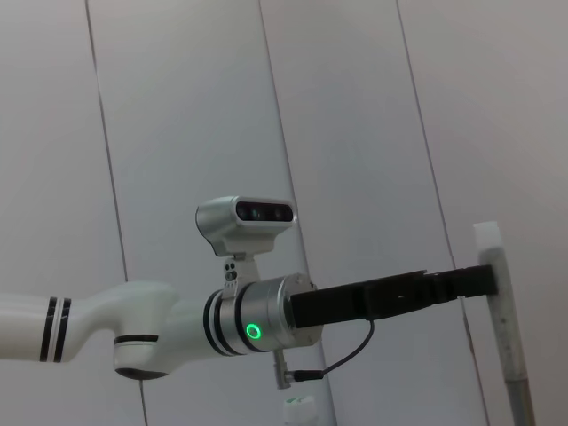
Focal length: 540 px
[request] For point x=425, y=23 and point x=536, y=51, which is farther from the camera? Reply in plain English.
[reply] Looks like point x=425, y=23.
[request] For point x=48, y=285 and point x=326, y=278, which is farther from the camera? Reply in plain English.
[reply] Looks like point x=326, y=278.
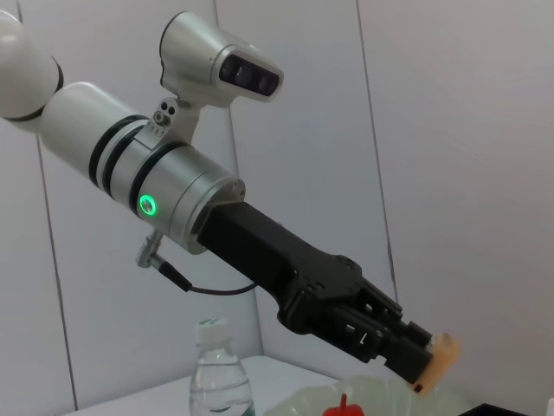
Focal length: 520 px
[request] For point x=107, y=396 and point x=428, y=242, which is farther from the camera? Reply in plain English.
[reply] Looks like point x=107, y=396.
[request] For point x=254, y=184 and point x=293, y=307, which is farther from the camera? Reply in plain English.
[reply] Looks like point x=254, y=184.
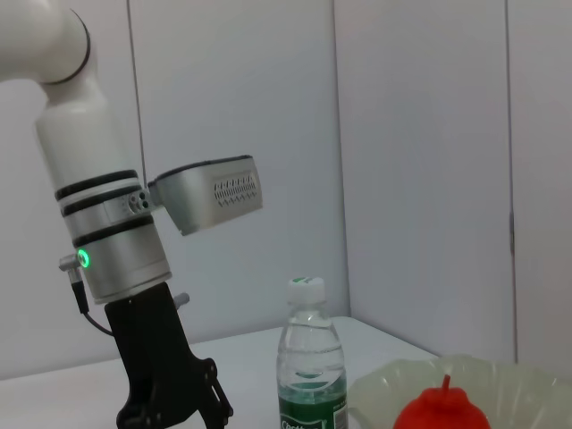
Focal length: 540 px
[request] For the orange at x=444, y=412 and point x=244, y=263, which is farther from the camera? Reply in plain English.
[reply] Looks like point x=244, y=263.
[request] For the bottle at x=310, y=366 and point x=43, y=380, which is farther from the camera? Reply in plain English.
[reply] Looks like point x=43, y=380.
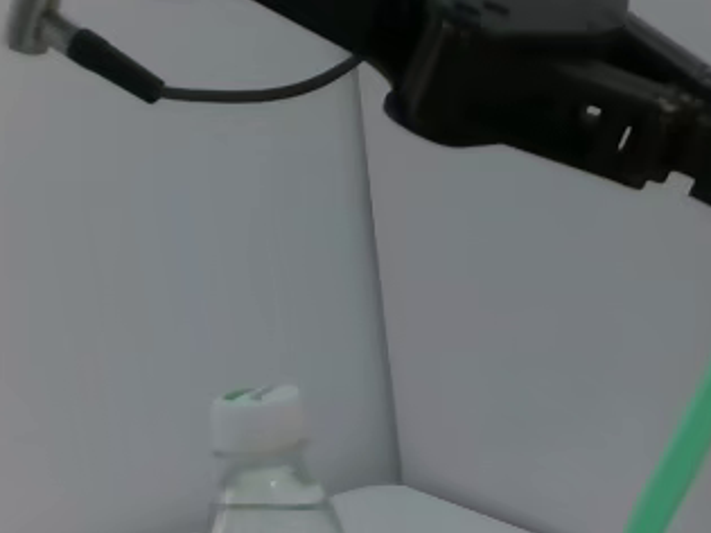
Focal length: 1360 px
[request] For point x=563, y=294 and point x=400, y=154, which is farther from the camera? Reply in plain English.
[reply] Looks like point x=400, y=154.
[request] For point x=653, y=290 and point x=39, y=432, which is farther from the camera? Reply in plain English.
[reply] Looks like point x=39, y=432.
